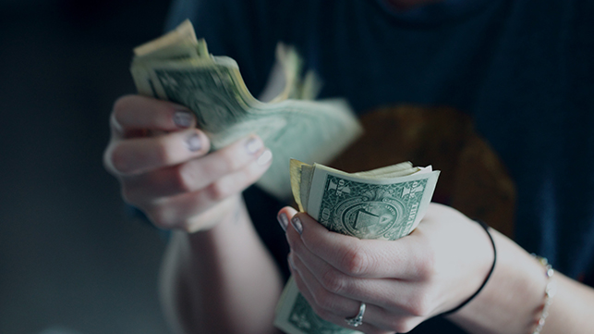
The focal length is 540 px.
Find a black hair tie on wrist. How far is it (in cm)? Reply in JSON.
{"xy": [486, 278], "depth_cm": 28.4}
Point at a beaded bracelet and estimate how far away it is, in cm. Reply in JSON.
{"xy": [546, 298], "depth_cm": 29.8}
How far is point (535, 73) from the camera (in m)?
0.390
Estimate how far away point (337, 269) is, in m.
0.243
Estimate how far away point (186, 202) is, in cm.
33.6
